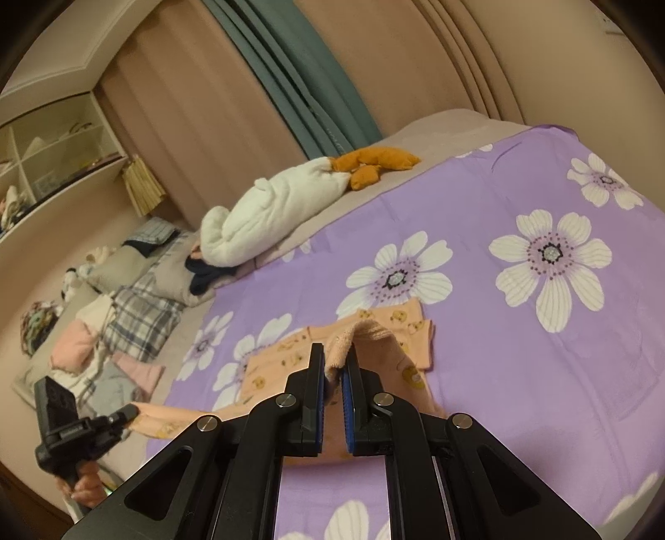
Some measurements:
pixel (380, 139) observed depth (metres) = 1.22
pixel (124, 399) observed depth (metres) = 0.54
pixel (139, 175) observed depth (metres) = 1.25
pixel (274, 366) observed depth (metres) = 0.43
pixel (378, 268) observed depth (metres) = 0.52
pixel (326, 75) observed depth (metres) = 0.98
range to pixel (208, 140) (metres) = 1.27
